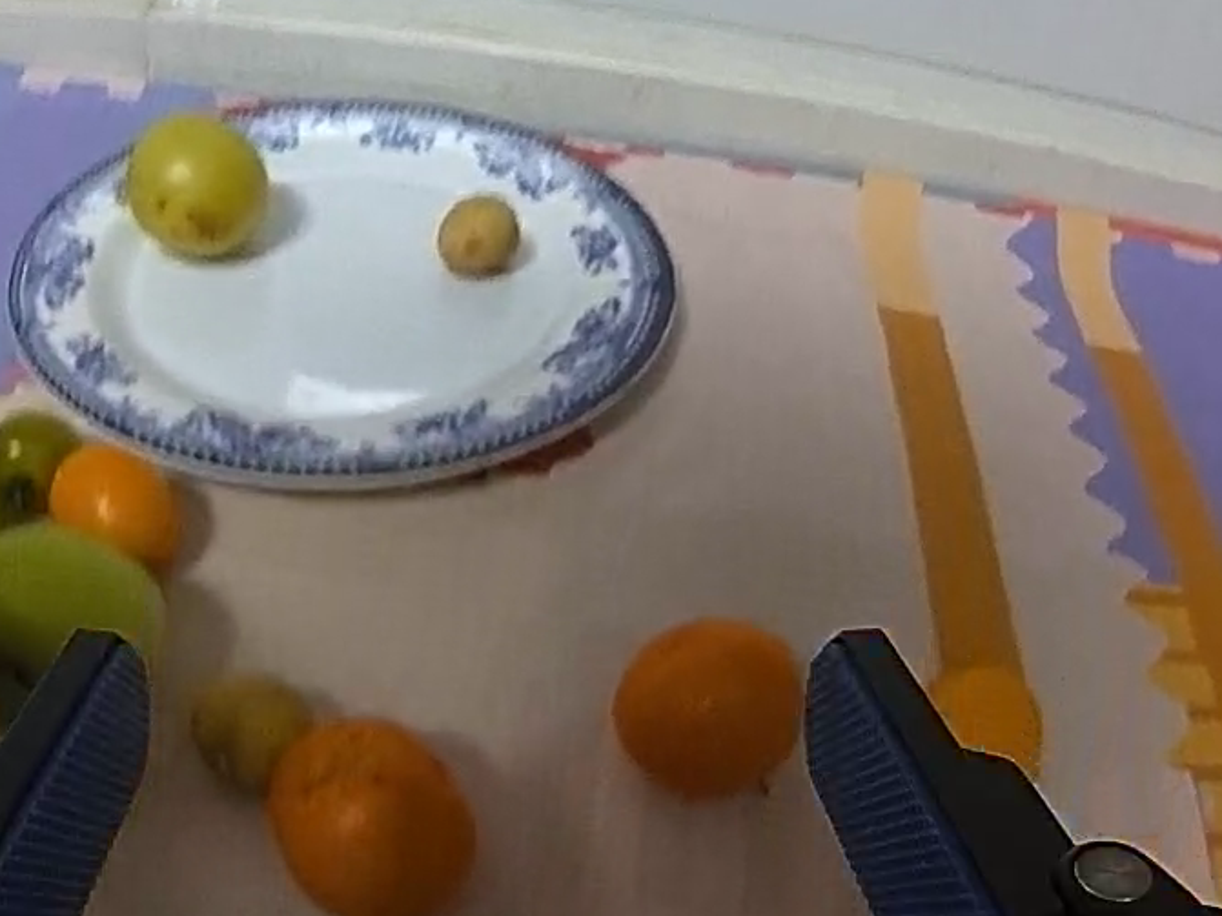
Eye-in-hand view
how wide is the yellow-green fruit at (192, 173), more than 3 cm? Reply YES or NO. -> YES
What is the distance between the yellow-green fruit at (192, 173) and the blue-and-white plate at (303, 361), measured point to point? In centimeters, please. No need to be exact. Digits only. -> 7
